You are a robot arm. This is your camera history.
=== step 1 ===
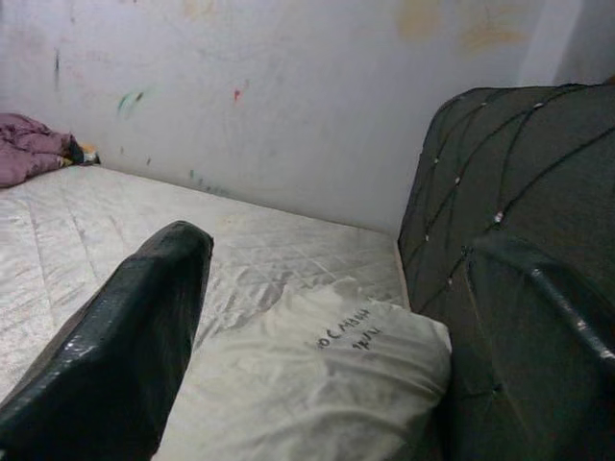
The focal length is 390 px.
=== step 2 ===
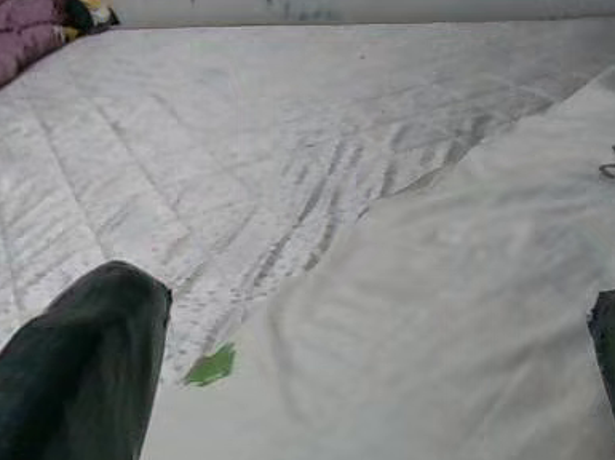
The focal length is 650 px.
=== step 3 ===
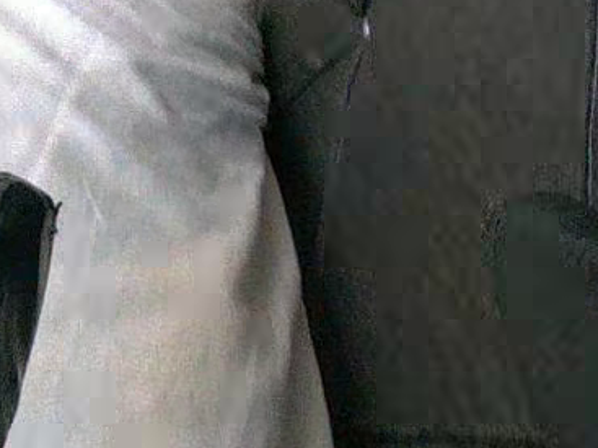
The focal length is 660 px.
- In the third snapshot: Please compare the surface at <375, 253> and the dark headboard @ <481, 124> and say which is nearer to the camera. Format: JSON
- {"value": "dark headboard @ <481, 124>"}
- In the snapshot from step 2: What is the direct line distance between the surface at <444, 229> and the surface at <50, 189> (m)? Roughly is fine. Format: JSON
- {"value_m": 0.65}
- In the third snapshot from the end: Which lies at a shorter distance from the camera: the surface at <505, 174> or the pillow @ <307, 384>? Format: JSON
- {"value": "pillow @ <307, 384>"}
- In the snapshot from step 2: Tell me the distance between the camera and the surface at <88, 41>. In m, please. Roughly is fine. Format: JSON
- {"value_m": 1.50}
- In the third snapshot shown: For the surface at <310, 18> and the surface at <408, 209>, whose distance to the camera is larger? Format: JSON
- {"value": "surface at <310, 18>"}
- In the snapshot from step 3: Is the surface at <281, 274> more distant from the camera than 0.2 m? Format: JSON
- {"value": true}
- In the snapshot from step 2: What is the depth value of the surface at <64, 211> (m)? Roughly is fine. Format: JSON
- {"value_m": 0.82}
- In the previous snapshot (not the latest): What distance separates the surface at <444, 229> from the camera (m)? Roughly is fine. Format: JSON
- {"value_m": 0.39}
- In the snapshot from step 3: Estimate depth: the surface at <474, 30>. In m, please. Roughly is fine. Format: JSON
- {"value_m": 0.24}
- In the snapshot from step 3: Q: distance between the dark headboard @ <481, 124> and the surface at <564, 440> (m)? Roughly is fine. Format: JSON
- {"value_m": 0.16}
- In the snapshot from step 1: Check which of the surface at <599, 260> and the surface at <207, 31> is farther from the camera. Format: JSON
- {"value": "surface at <207, 31>"}
